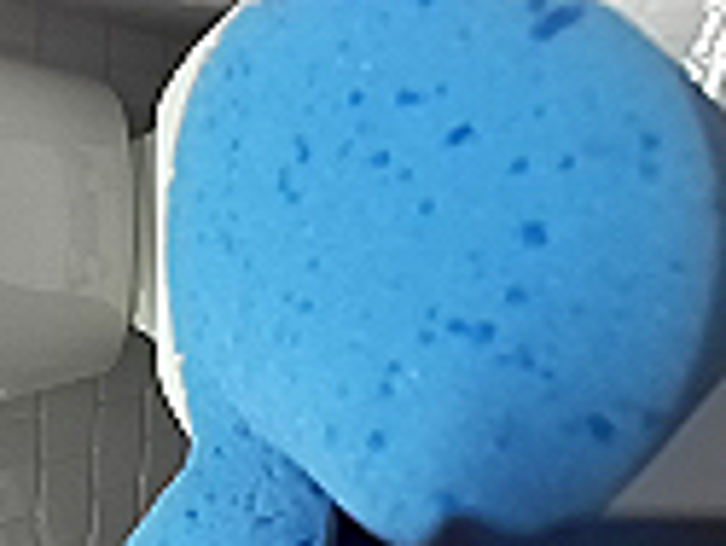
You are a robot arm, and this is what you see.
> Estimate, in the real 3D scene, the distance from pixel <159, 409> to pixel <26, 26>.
57.3 centimeters
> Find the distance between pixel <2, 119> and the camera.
40.5 centimeters
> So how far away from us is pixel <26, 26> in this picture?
55.7 centimeters
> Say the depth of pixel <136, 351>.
74.0 centimeters
